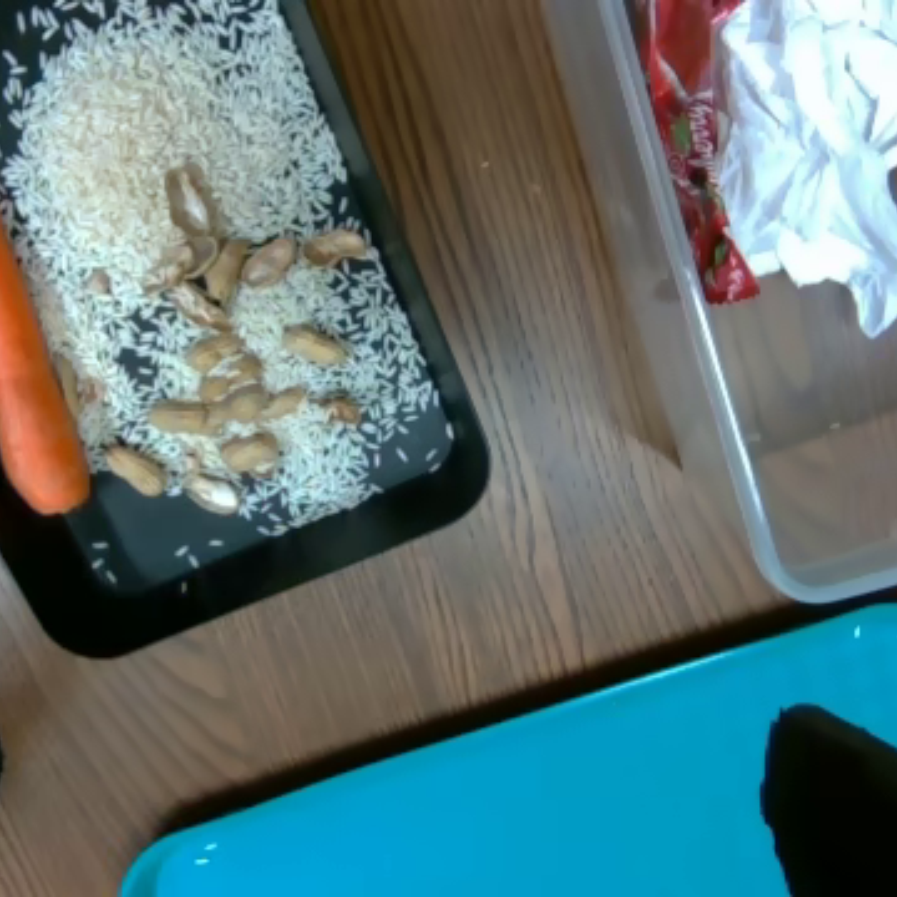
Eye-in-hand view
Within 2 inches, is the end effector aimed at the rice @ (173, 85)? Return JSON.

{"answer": false}

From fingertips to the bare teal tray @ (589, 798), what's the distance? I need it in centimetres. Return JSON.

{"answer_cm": 33.2}

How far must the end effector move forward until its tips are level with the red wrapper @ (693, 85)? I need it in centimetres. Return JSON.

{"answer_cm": 22.4}

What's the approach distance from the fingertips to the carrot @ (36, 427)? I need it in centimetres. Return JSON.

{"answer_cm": 20.9}

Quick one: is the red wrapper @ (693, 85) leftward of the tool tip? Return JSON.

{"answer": false}

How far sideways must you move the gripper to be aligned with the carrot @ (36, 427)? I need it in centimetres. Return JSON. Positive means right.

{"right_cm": -13.3}

